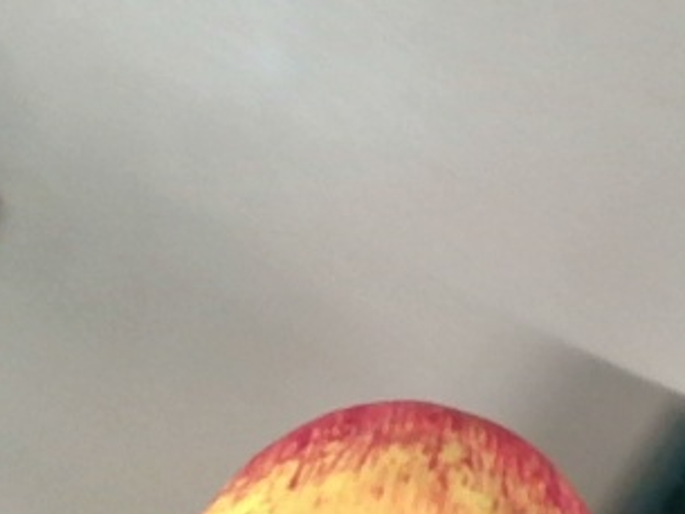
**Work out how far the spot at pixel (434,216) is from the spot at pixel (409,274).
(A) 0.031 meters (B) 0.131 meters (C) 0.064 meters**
A

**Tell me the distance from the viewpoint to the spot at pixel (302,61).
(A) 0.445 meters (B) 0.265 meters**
A

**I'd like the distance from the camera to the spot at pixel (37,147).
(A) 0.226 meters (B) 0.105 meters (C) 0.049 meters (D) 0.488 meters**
D

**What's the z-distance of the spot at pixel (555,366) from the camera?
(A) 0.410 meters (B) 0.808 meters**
A

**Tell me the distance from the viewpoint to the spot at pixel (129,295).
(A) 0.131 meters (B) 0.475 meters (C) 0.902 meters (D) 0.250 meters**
B

